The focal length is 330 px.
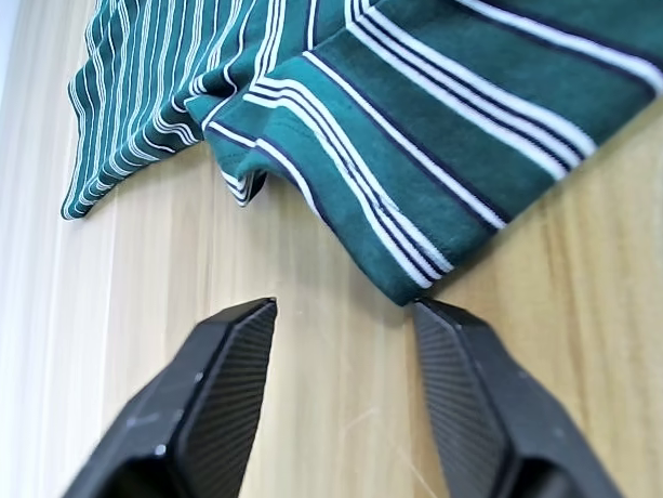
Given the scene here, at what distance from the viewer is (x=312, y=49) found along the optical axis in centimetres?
11.4

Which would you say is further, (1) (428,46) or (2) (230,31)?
(2) (230,31)

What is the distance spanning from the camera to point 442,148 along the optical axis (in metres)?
0.086

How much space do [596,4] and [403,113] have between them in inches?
1.76

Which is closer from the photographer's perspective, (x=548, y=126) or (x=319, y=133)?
(x=548, y=126)

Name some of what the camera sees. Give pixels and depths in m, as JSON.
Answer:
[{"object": "shirt", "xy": [421, 128], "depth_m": 0.089}]

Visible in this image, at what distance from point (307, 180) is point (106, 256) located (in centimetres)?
20.8

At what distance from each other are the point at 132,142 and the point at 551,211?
0.218 m

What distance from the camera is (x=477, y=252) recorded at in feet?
0.277

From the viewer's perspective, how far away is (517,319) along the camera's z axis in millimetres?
80

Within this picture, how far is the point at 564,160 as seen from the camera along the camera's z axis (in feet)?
0.241

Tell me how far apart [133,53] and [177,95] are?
0.115 meters

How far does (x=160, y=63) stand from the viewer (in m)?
0.210

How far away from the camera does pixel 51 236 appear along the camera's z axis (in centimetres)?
31.1

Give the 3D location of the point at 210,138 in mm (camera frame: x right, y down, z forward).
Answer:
(-48, -44, 136)

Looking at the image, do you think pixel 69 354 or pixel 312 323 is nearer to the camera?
pixel 312 323

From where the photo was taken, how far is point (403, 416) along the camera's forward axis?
0.096 m

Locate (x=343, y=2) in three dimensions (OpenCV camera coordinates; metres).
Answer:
(0.004, -0.076, 0.106)
